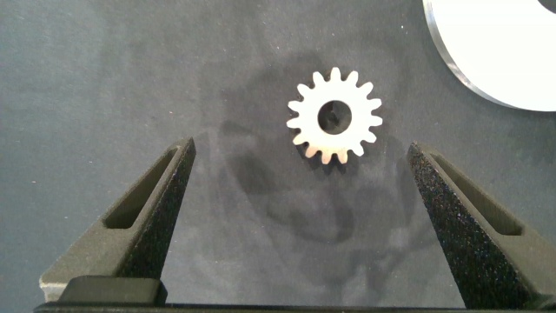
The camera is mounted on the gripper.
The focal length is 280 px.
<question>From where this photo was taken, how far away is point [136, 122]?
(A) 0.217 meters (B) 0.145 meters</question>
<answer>B</answer>
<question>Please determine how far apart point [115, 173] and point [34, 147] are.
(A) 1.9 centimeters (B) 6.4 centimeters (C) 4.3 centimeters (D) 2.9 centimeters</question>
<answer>C</answer>
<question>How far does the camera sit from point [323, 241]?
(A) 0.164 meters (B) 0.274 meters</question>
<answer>A</answer>
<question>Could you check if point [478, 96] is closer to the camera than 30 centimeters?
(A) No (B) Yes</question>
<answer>B</answer>
